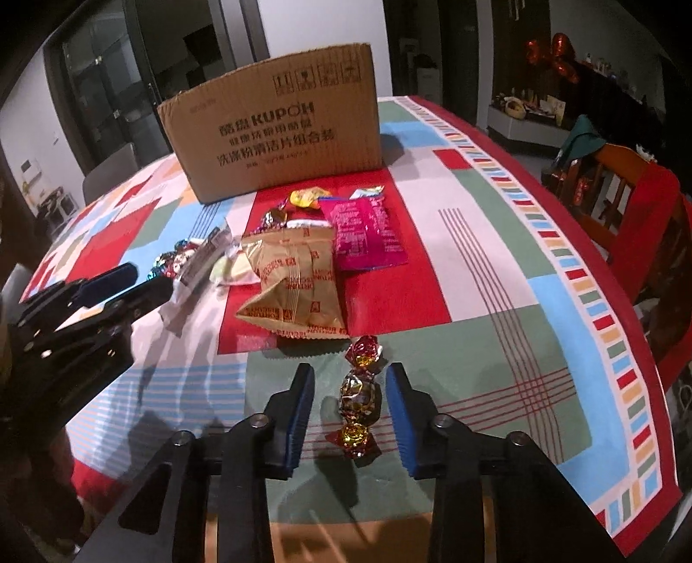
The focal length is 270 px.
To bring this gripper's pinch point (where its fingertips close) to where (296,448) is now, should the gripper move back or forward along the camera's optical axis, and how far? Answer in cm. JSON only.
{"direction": "back", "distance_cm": 5.4}

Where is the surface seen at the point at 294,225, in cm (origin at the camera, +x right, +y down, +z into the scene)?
(-4.6, -6.1, 21.7)

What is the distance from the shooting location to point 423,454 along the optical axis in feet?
0.22

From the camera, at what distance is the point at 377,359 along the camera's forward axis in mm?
139

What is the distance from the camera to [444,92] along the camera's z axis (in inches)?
97.50

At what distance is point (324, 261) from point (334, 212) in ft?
0.18

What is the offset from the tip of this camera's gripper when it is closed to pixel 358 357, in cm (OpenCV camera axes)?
(0.4, -0.5, 1.1)

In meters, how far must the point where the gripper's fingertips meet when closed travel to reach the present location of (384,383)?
0.02

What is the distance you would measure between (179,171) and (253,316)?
1.630 feet

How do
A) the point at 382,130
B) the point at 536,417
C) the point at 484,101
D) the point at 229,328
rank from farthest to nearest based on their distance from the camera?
the point at 484,101 → the point at 382,130 → the point at 229,328 → the point at 536,417

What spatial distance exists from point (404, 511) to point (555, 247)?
231 millimetres

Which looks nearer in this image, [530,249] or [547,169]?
[530,249]

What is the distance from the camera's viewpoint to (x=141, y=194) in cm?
41.4

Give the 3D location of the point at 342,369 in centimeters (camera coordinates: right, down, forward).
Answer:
(-0.4, 4.0, 14.8)

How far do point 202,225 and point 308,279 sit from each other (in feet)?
0.66

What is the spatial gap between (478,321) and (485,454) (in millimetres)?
104

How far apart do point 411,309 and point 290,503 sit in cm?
13.5

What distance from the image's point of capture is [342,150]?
253 mm

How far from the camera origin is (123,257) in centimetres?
26.8

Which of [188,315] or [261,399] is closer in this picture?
[261,399]

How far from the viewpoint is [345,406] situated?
0.393ft

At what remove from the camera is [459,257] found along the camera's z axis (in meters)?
0.19

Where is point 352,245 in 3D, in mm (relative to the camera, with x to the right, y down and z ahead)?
(2, -37, 184)

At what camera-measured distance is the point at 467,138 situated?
327 mm

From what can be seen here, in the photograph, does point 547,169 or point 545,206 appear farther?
point 547,169

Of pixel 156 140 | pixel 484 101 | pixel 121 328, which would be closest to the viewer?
pixel 121 328

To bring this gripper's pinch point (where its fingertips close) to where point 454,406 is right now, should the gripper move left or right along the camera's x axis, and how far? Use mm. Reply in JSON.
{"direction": "right", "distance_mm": 55}
